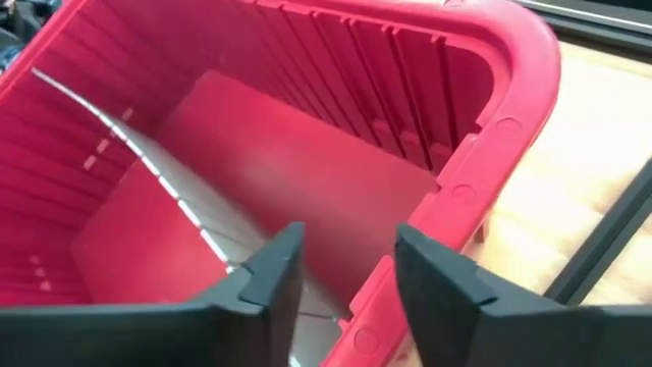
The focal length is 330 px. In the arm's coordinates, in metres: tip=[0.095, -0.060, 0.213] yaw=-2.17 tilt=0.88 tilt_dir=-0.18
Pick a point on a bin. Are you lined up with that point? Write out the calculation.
Bin: pixel (361, 143)
Where the gripper would land if lowered vertically: (446, 298)
Gap right in the image ≈ -0.054 m
Gap up in the image ≈ 0.143 m
Image right, in the arm's axes = (cos(yaw), sin(yaw)) = (cos(-2.17), sin(-2.17)) = (-0.564, -0.826)
Image up, in the arm's axes = (-sin(yaw), cos(yaw)) = (0.826, -0.564)
Move = gap right × image right + gap up × image up = -0.054 × (-0.564, -0.826) + 0.143 × (0.826, -0.564) = (0.149, -0.036) m
Goal = tip + move = (0.095, -0.060) + (0.149, -0.036) = (0.244, -0.096) m
Distance to move = √(0.149² + (-0.036)²) = 0.153 m
Lined up (within 0.02 m)? 0.153 ≥ 0.02, so no
